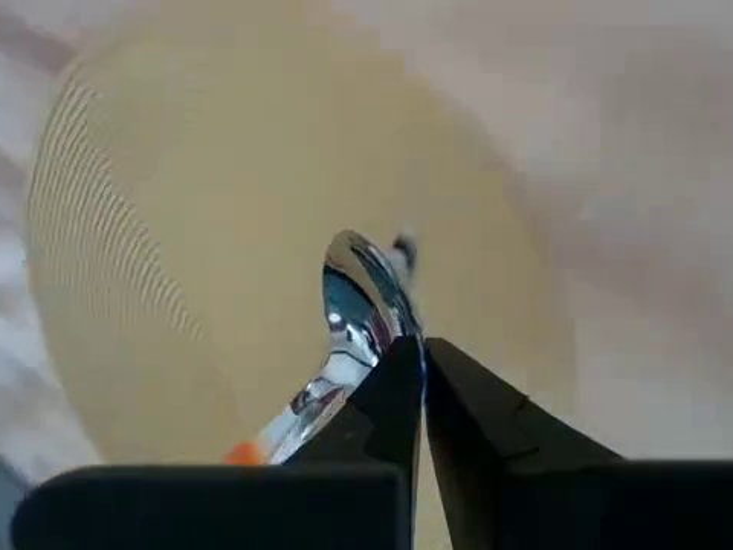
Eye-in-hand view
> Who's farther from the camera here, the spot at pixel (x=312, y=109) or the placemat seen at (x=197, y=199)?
Given the spot at pixel (x=312, y=109) and the placemat seen at (x=197, y=199), the farther one from the lens is the placemat seen at (x=197, y=199).
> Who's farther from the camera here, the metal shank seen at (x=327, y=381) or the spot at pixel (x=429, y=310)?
Given the metal shank seen at (x=327, y=381) and the spot at pixel (x=429, y=310), the farther one from the lens is the spot at pixel (x=429, y=310).
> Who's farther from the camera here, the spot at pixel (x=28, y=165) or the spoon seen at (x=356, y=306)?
Given the spot at pixel (x=28, y=165) and the spoon seen at (x=356, y=306), the farther one from the lens is the spot at pixel (x=28, y=165).
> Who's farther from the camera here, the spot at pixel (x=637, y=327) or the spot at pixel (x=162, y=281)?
Given the spot at pixel (x=637, y=327) and the spot at pixel (x=162, y=281), the farther one from the lens is the spot at pixel (x=162, y=281).
